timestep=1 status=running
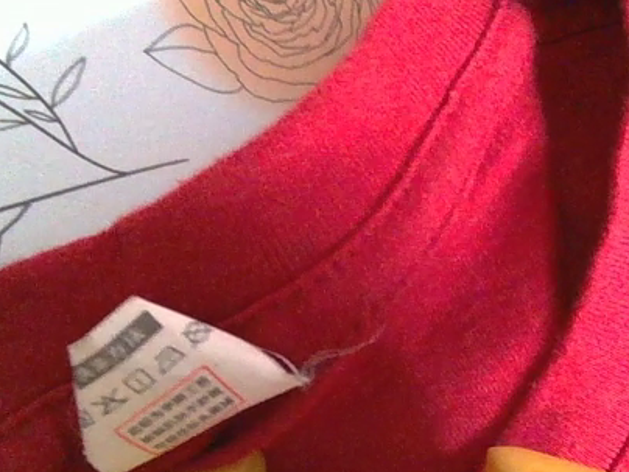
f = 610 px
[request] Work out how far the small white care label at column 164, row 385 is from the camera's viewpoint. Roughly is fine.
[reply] 8 cm
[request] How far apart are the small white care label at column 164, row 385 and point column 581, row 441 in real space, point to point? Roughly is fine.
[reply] 7 cm
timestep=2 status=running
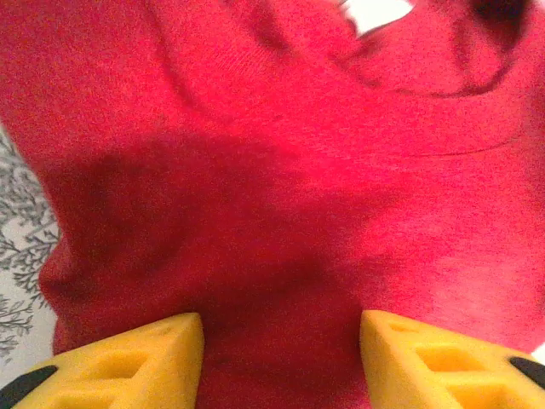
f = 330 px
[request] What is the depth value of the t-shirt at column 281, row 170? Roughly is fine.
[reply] 10 cm
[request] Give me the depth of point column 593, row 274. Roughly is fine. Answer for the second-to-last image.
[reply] 10 cm
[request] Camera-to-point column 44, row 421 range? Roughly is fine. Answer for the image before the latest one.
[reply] 8 cm
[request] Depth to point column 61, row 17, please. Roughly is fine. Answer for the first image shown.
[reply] 9 cm
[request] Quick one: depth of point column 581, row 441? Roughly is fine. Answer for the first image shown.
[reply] 10 cm
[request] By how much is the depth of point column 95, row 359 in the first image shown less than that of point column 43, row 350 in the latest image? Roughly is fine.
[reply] 2 cm
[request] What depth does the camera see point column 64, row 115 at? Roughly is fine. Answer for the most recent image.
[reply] 9 cm
